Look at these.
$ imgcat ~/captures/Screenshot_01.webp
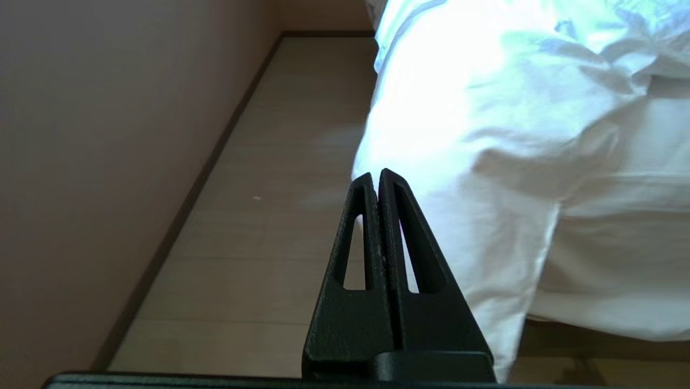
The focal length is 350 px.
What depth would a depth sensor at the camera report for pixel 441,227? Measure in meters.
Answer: 0.358 m
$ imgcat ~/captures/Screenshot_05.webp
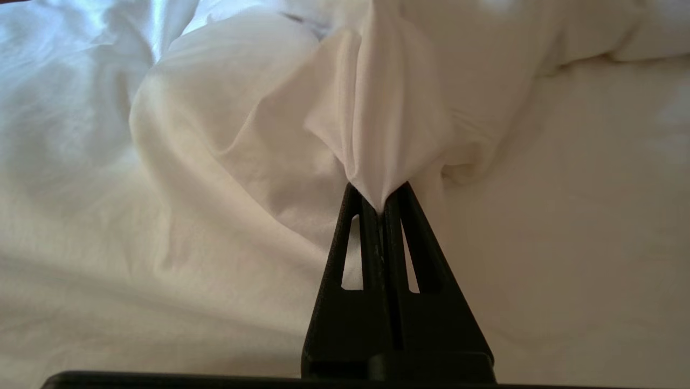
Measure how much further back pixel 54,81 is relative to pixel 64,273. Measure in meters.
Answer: 0.099 m
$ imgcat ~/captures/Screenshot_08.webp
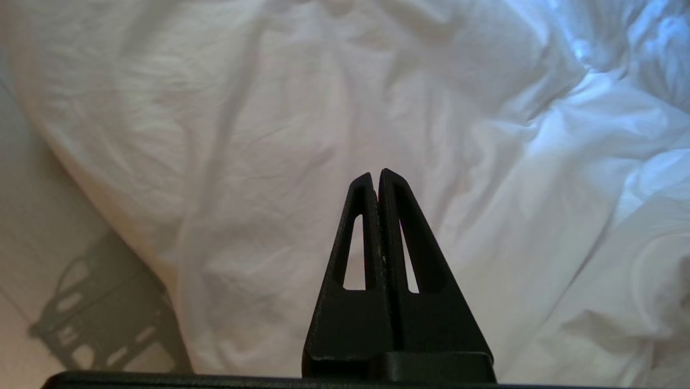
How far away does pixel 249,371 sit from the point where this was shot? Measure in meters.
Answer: 0.283 m
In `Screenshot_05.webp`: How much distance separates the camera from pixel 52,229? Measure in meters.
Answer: 0.282 m
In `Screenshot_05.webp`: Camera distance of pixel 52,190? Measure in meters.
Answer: 0.296 m
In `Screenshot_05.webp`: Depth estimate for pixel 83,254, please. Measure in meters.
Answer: 0.269 m
